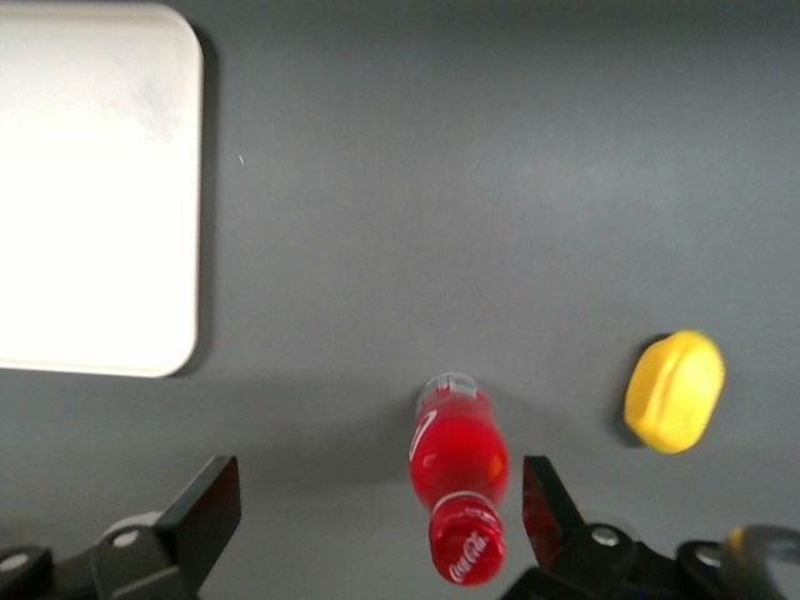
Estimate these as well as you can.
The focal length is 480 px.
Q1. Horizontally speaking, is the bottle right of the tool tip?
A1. Yes.

